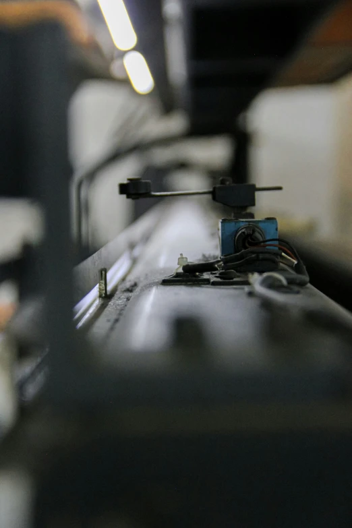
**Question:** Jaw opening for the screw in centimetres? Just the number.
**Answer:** 0.6

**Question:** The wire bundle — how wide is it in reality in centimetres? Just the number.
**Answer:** 1.3

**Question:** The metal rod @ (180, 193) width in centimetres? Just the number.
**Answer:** 0.3

